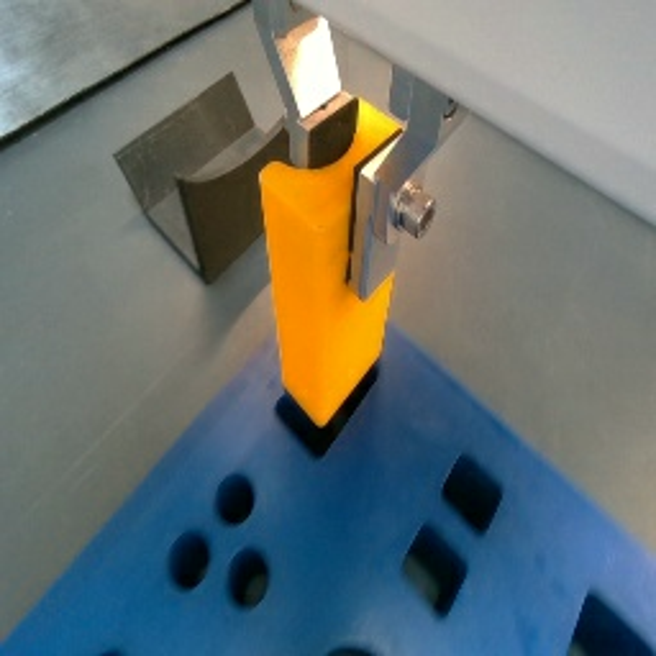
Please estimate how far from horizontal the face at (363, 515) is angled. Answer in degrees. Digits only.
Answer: 1
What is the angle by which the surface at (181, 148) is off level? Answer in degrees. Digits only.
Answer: 52
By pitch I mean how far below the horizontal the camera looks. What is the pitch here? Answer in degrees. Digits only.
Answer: 55
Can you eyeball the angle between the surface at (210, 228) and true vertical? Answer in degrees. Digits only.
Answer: 0
